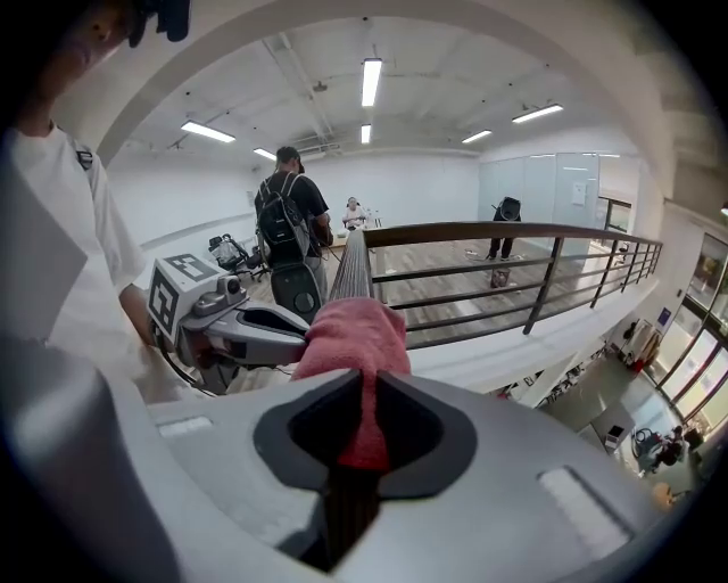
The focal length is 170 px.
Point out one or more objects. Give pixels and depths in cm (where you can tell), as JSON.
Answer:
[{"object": "rail", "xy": [353, 268], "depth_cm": 32.9}, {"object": "cloth", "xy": [353, 341]}]

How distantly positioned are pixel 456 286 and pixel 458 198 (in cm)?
476.5

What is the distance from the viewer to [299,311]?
1173 millimetres

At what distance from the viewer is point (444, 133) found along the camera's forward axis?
3.93 metres

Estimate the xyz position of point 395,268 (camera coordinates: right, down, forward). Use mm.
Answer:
(429, -320, 2733)

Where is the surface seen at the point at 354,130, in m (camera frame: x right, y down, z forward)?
(-0.394, -4.378, 3.805)

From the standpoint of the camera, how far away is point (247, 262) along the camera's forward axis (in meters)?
2.86

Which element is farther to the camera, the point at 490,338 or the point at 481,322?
the point at 481,322

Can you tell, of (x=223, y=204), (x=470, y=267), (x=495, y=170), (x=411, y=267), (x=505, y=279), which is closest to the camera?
(x=470, y=267)

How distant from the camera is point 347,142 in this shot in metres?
4.24

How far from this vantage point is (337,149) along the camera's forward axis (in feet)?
13.98

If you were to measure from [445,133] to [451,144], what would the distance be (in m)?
0.45

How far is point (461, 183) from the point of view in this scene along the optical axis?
4931mm

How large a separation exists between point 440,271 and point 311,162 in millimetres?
5796

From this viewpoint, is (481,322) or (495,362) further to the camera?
(481,322)

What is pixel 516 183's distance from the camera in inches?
130.89

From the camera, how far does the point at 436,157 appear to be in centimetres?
462.5

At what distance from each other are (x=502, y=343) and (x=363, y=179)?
548.1 centimetres
